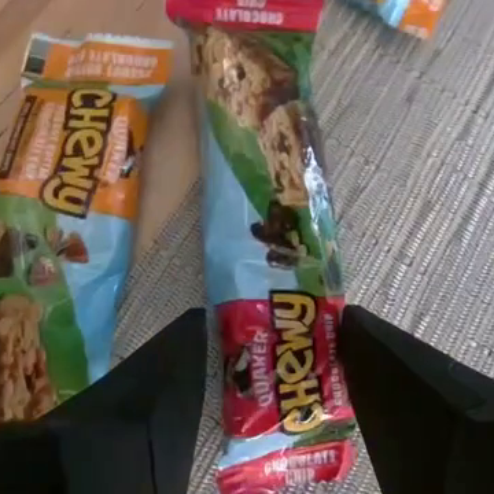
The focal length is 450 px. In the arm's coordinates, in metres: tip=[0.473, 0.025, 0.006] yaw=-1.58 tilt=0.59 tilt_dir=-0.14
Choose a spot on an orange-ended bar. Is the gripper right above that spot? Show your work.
Orange-ended bar: pixel (52, 233)
Spot straight below the gripper: (274, 323)
Offset right in the image ≈ -0.054 m
Offset up in the image ≈ 0.021 m
Image right, in the arm's axes = (cos(yaw), sin(yaw)) = (cos(-1.58), sin(-1.58)) = (-0.009, -1.000)
Image up, in the arm's axes = (-sin(yaw), cos(yaw)) = (1.000, -0.009)
Move = offset right · image right + offset up · image up = -0.054 · (-0.009, -1.000) + 0.021 · (1.000, -0.009) = (0.021, 0.054) m
New position = tip + move = (0.473, 0.025) + (0.021, 0.054) = (0.494, 0.079) m
Length of the move = √(0.021² + 0.054²) = 0.058 m
Lined up (within 0.02 m)? 0.058 ≥ 0.02, so no
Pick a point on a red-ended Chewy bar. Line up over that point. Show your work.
Red-ended Chewy bar: pixel (268, 233)
Spot straight below the gripper: (274, 323)
Offset right in the image ≈ -0.002 m
Offset up in the image ≈ 0.022 m
Image right, in the arm's axes = (cos(yaw), sin(yaw)) = (cos(-1.58), sin(-1.58)) = (-0.009, -1.000)
Image up, in the arm's axes = (-sin(yaw), cos(yaw)) = (1.000, -0.009)
Move = offset right · image right + offset up · image up = -0.002 · (-0.009, -1.000) + 0.022 · (1.000, -0.009) = (0.022, 0.002) m
New position = tip + move = (0.473, 0.025) + (0.022, 0.002) = (0.495, 0.027) m
Length of the move = √(0.022² + 0.002²) = 0.022 m
Lined up to begin with (within 0.02 m)? 0.022 ≥ 0.02, so no
